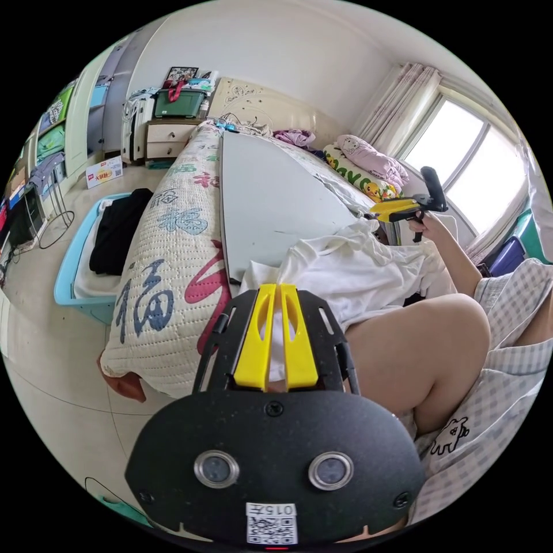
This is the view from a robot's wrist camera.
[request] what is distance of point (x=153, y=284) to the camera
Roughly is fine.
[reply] ~6 in.
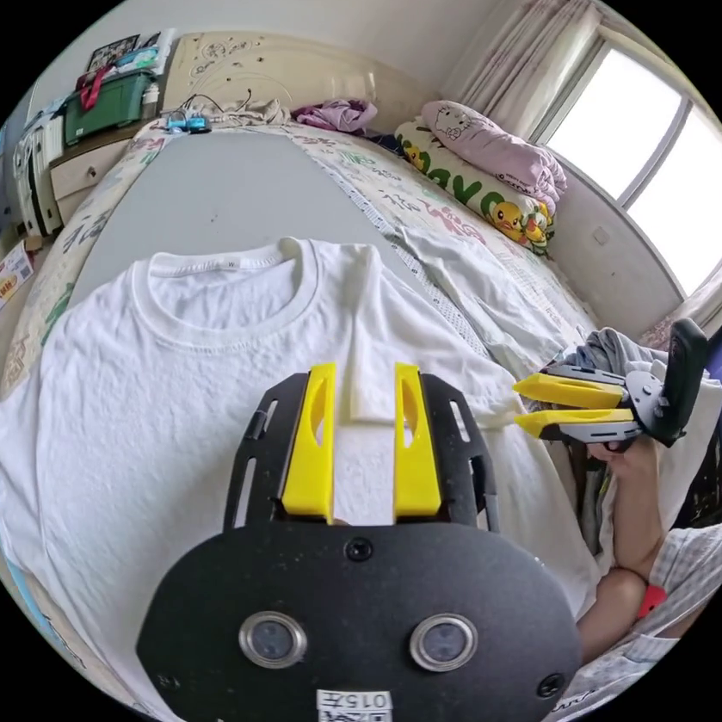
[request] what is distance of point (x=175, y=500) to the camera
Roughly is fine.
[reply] ~4 in.
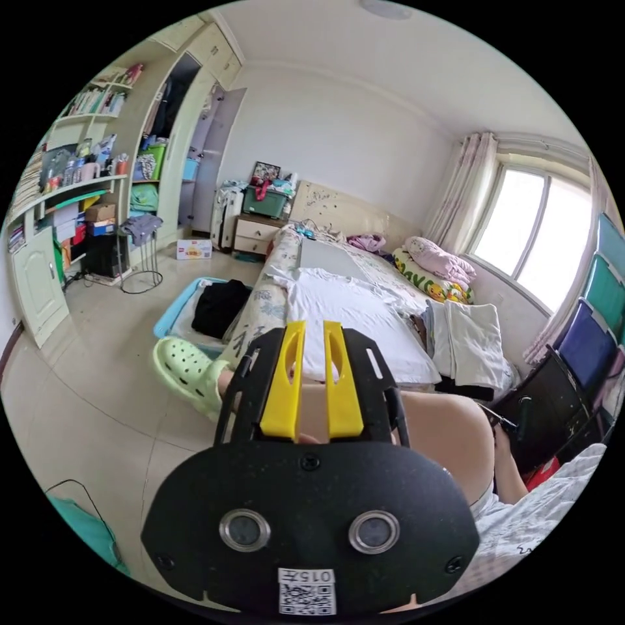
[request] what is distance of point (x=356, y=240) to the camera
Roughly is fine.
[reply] ~88 in.
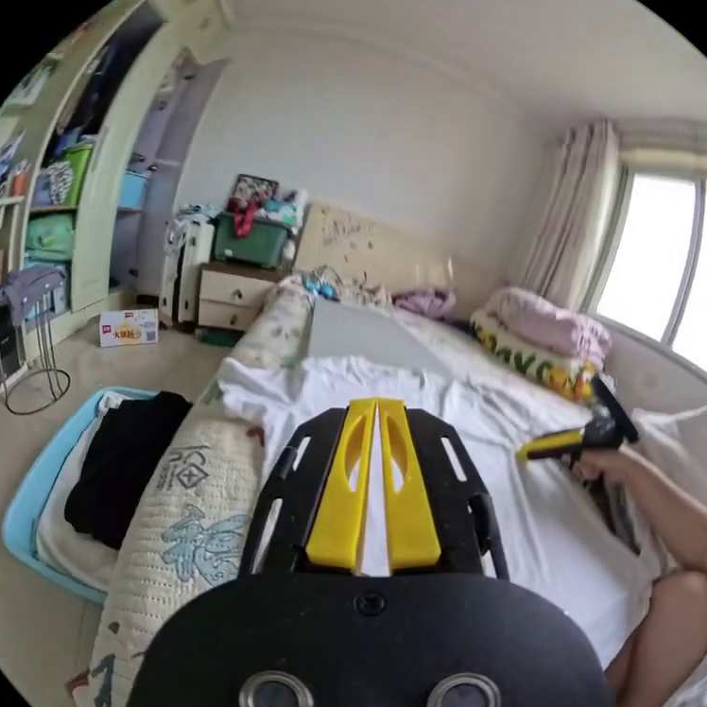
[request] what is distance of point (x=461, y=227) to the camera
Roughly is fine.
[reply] ~86 in.
